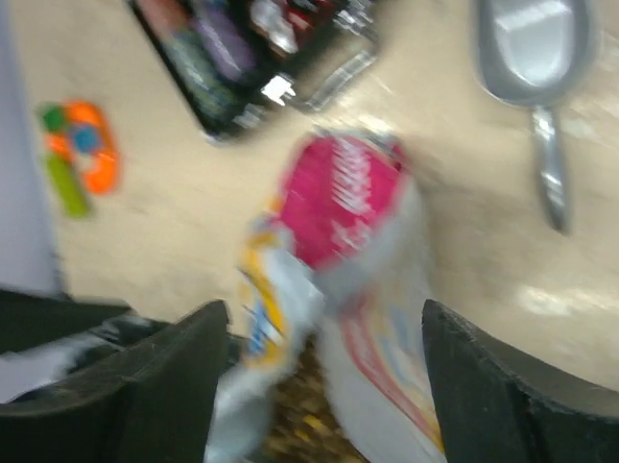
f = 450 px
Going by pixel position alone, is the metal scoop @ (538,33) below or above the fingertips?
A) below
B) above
B

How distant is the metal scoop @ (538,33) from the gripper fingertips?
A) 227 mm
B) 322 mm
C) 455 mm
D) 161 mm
B

